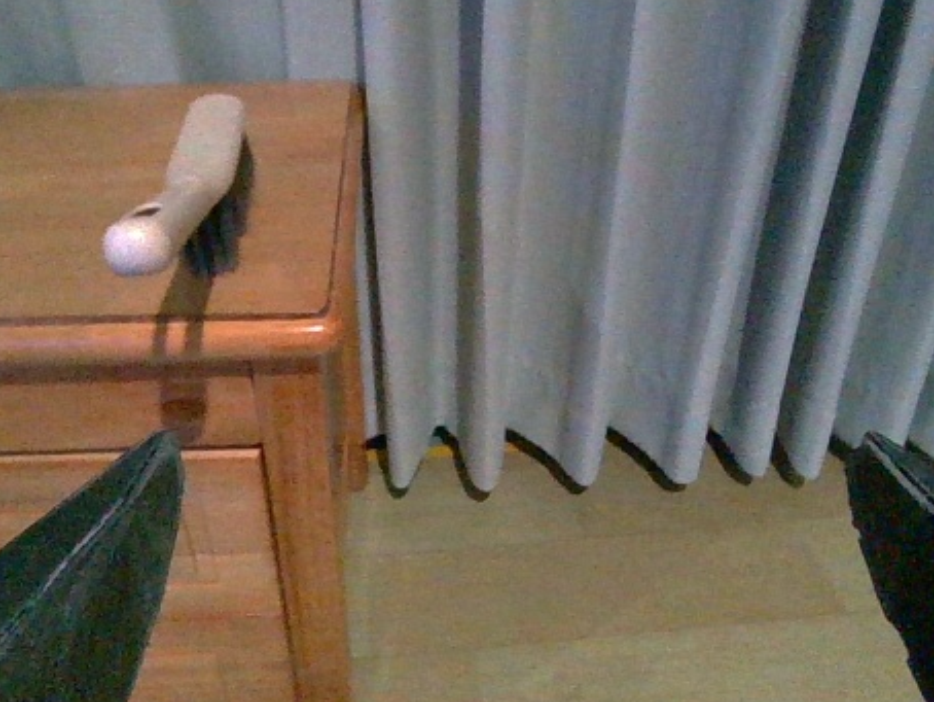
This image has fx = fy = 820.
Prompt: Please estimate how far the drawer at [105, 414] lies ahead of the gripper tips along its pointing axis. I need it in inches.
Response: 11.1 inches

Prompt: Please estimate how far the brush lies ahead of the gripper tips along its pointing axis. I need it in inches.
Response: 13.0 inches

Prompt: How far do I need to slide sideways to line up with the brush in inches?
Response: left 5.8 inches

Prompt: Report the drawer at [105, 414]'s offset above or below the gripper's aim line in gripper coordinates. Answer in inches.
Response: down 8.8 inches

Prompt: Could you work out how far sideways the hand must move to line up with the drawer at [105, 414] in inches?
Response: left 7.8 inches

